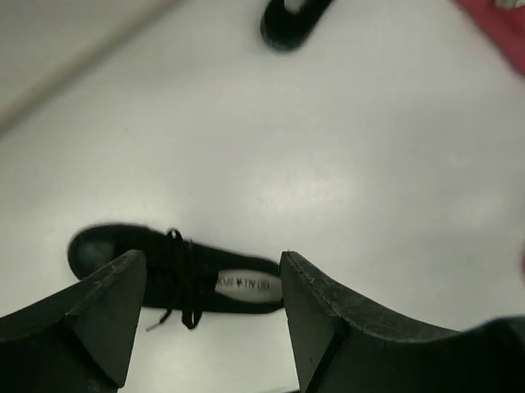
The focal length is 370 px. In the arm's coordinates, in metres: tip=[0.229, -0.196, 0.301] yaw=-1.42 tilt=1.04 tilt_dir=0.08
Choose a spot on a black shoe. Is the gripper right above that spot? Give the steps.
Black shoe: at (196, 278)
Spot straight below the gripper: (195, 266)
Error right in the picture ≈ 0.001 m
Error up in the picture ≈ -0.013 m
Picture right, in the arm's axes = (cos(yaw), sin(yaw)) = (cos(-1.42), sin(-1.42)) = (0.150, -0.989)
Picture up, in the arm's axes = (-sin(yaw), cos(yaw)) = (0.989, 0.150)
Move = error right · picture right + error up · picture up = 0.001 · (0.150, -0.989) + (-0.013) · (0.989, 0.150) = (-0.013, -0.003) m
New position = tip + move = (0.229, -0.196) + (-0.013, -0.003) = (0.216, -0.199) m
Length of the move = √((-0.013)² + (-0.003)²) = 0.013 m
Lined up (within 0.02 m)? 0.013 < 0.02, so yes
